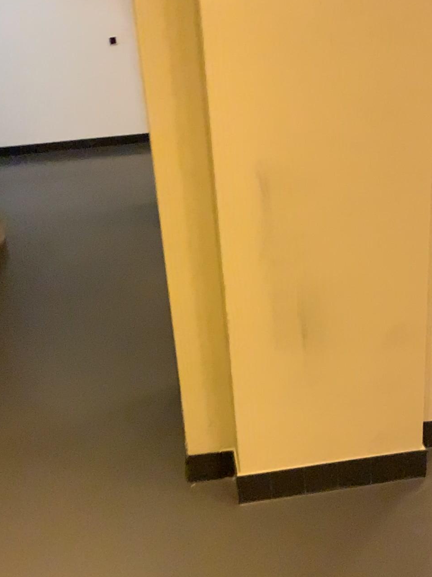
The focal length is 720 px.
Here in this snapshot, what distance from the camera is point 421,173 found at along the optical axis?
1.83 metres

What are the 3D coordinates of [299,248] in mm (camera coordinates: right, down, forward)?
(212, -103, 1821)

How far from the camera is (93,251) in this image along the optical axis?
4.25m

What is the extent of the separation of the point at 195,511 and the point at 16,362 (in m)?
1.28

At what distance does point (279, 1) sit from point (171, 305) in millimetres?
848

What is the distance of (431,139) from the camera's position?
1839 mm

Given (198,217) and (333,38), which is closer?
(333,38)

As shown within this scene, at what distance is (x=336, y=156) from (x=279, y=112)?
180mm

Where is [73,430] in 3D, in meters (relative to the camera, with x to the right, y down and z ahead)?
(-0.50, 0.50, 2.54)

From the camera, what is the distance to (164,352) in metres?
3.04

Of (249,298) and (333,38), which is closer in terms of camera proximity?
(333,38)

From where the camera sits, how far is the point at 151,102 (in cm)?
189

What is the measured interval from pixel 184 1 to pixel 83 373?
5.45 feet

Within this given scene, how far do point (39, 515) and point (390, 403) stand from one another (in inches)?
42.4

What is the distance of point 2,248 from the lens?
4.36 meters

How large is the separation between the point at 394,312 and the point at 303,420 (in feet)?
1.29

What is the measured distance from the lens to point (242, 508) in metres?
2.08

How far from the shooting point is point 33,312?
11.6 feet

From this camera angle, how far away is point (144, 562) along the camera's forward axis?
1.91m

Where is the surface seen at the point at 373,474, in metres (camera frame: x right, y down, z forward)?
(0.47, 0.55, 2.13)
